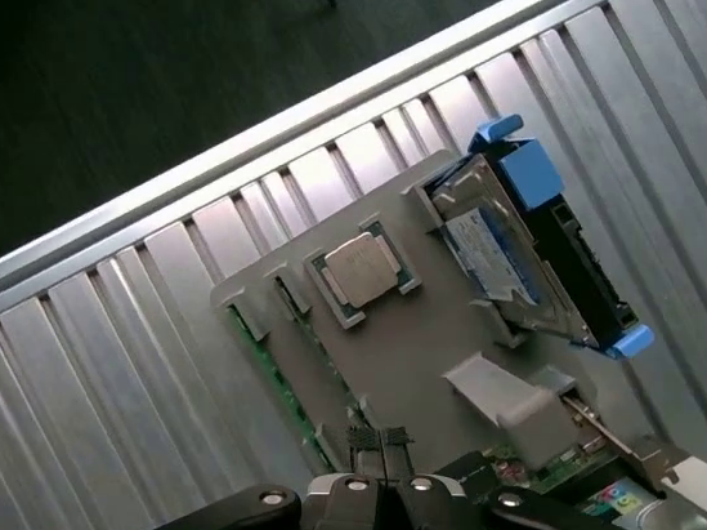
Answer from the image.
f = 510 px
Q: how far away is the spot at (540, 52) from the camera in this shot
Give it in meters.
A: about 0.383 meters
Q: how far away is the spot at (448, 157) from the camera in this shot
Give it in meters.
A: about 0.373 meters
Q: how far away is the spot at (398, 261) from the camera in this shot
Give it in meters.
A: about 0.361 meters
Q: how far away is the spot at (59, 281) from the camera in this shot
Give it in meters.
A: about 0.370 meters
